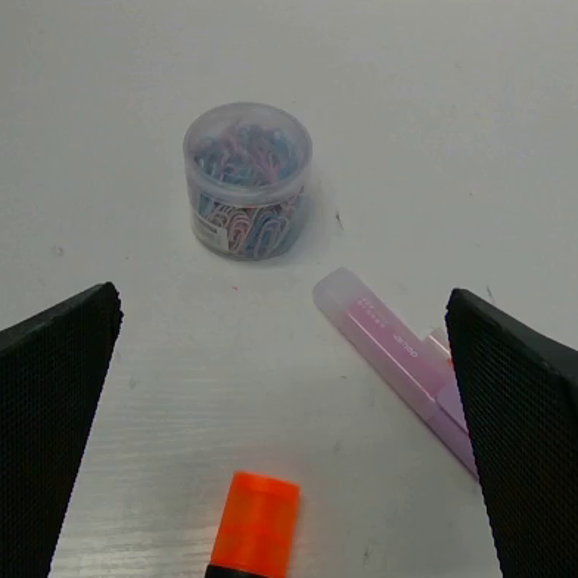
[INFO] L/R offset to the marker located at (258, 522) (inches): left: 0.3
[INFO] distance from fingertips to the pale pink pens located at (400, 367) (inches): 4.6
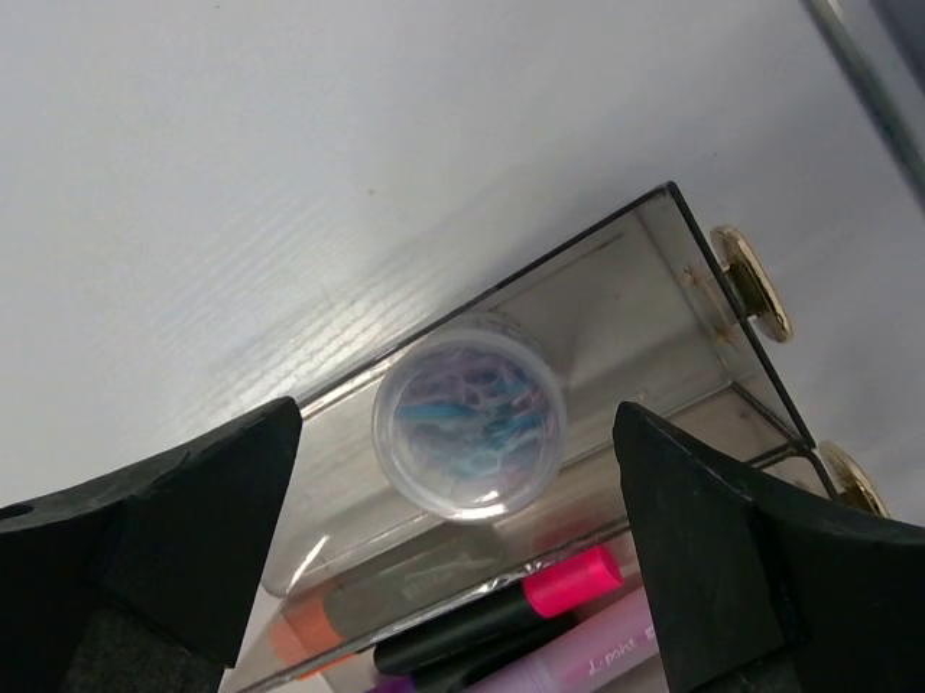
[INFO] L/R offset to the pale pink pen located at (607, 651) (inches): right: 2.2
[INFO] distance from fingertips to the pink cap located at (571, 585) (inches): 4.1
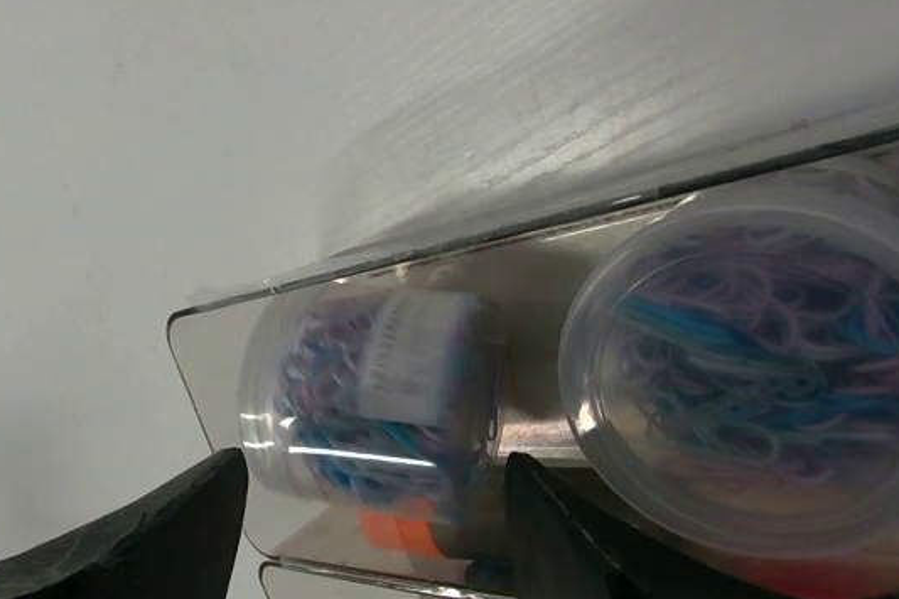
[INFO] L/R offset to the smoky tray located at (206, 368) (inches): left: 3.1
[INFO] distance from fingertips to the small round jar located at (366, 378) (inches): 0.8
